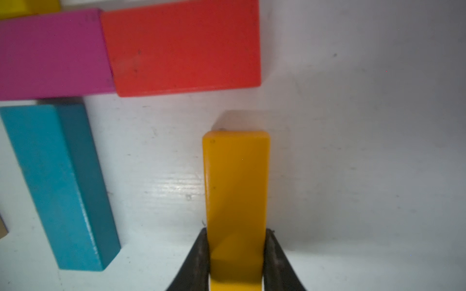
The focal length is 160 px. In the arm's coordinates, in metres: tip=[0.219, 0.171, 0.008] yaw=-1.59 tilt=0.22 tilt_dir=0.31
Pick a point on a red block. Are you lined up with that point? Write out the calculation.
Red block: at (180, 46)
Where the gripper would land: (241, 239)
Gap right in the image ≈ -0.026 m
Gap up in the image ≈ 0.092 m
Image right, in the arm's axes = (cos(yaw), sin(yaw)) = (cos(-1.59), sin(-1.59)) = (-0.019, -1.000)
Image up, in the arm's axes = (-sin(yaw), cos(yaw)) = (1.000, -0.019)
Move = gap right × image right + gap up × image up = -0.026 × (-0.019, -1.000) + 0.092 × (1.000, -0.019) = (0.092, 0.024) m
Goal = tip + move = (0.219, 0.171) + (0.092, 0.024) = (0.311, 0.195) m
Distance to move = √(0.092² + 0.024²) = 0.095 m
Lined up (within 0.02 m)? 0.095 ≥ 0.02, so no
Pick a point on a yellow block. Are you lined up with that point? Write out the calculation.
Yellow block: at (237, 211)
Where the gripper would land: (241, 239)
Gap right in the image ≈ -0.001 m
Gap up in the image ≈ 0.026 m
Image right, in the arm's axes = (cos(yaw), sin(yaw)) = (cos(-1.59), sin(-1.59)) = (-0.019, -1.000)
Image up, in the arm's axes = (-sin(yaw), cos(yaw)) = (1.000, -0.019)
Move = gap right × image right + gap up × image up = -0.001 × (-0.019, -1.000) + 0.026 × (1.000, -0.019) = (0.026, 0.001) m
Goal = tip + move = (0.219, 0.171) + (0.026, 0.001) = (0.245, 0.172) m
Distance to move = √(0.026² + 0.001²) = 0.026 m
Lined up (within 0.02 m)? 0.026 ≥ 0.02, so no
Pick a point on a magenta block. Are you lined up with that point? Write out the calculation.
Magenta block: at (54, 59)
Where the gripper would land: (241, 239)
Gap right in the image ≈ -0.080 m
Gap up in the image ≈ 0.087 m
Image right, in the arm's axes = (cos(yaw), sin(yaw)) = (cos(-1.59), sin(-1.59)) = (-0.019, -1.000)
Image up, in the arm's axes = (-sin(yaw), cos(yaw)) = (1.000, -0.019)
Move = gap right × image right + gap up × image up = -0.080 × (-0.019, -1.000) + 0.087 × (1.000, -0.019) = (0.089, 0.078) m
Goal = tip + move = (0.219, 0.171) + (0.089, 0.078) = (0.308, 0.249) m
Distance to move = √(0.089² + 0.078²) = 0.118 m
Lined up (within 0.02 m)? 0.118 ≥ 0.02, so no
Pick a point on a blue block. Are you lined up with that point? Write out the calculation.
Blue block: at (49, 130)
Where the gripper would land: (241, 239)
Gap right in the image ≈ -0.091 m
Gap up in the image ≈ 0.059 m
Image right, in the arm's axes = (cos(yaw), sin(yaw)) = (cos(-1.59), sin(-1.59)) = (-0.019, -1.000)
Image up, in the arm's axes = (-sin(yaw), cos(yaw)) = (1.000, -0.019)
Move = gap right × image right + gap up × image up = -0.091 × (-0.019, -1.000) + 0.059 × (1.000, -0.019) = (0.061, 0.090) m
Goal = tip + move = (0.219, 0.171) + (0.061, 0.090) = (0.280, 0.261) m
Distance to move = √(0.061² + 0.090²) = 0.109 m
Lined up (within 0.02 m)? 0.109 ≥ 0.02, so no
